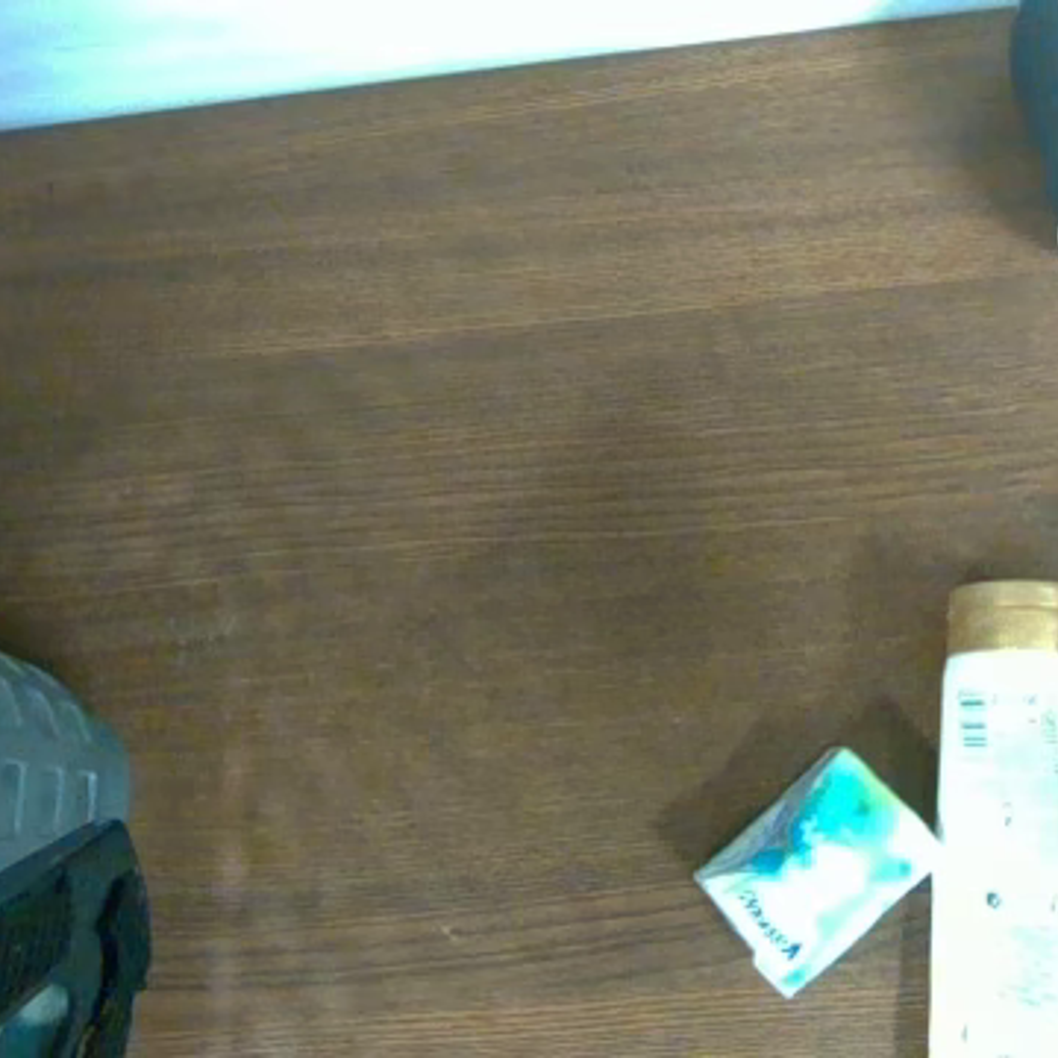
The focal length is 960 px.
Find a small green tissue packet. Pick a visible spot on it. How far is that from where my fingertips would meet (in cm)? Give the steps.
Where the fingertips would meet: pixel (610, 869), depth ≈ 9.5 cm
Small green tissue packet: pixel (836, 850), depth ≈ 33.4 cm
Ahead = object depth - fingertip depth = 33.4 - 9.5 = 23.9 cm
Right of the fingertips ≈ 7.7 cm
Down from the fingertips ≈ 7.8 cm
Straight-line distance = √(ahead² + right² + down²) = √(23.9² + 7.7² + 7.8²) = 26.3 cm
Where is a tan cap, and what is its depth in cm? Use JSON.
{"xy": [1012, 615], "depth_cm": 35.1}
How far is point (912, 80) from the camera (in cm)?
46.5
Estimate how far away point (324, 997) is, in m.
0.363
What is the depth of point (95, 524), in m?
0.427
